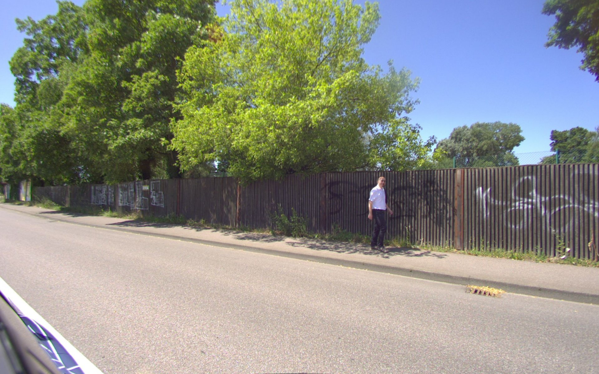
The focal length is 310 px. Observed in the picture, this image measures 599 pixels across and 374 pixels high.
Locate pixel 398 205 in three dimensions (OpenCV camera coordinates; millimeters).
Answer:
(2911, 523, 8738)

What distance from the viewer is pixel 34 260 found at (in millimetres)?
7250

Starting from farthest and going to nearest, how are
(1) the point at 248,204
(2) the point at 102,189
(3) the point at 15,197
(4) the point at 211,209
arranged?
(3) the point at 15,197, (2) the point at 102,189, (4) the point at 211,209, (1) the point at 248,204

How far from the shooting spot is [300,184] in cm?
1070

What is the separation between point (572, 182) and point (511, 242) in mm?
1698

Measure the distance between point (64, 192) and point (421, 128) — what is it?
29208mm

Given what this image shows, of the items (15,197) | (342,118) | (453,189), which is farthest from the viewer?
(15,197)

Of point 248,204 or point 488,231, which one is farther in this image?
point 248,204

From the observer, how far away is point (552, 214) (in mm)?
6768

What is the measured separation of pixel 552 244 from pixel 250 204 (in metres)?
9.09

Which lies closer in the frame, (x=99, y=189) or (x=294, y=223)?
(x=294, y=223)

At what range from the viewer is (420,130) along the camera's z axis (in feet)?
30.0

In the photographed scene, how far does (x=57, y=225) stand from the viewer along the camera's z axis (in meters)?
15.8

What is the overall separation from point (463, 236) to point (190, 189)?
11.2 m

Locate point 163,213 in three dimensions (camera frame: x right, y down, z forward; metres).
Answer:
(-6.54, 1.31, 15.47)

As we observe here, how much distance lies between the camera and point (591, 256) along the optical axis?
637 cm

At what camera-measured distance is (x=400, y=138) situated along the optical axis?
828 cm

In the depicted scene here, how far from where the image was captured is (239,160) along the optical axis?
1510 cm

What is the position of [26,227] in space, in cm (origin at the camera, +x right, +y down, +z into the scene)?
(-1280, 191, 1487)

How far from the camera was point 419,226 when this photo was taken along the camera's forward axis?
8.37 metres

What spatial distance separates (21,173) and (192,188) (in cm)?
2778

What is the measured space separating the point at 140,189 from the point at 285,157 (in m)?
11.3

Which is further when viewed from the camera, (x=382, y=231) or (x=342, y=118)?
(x=342, y=118)
